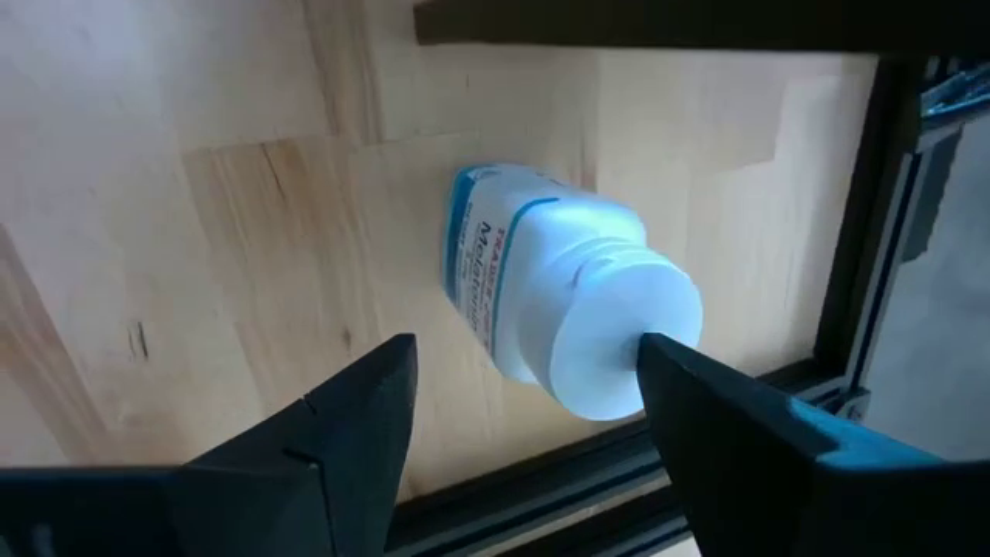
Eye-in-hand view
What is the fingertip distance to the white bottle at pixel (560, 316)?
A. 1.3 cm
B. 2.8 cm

A.

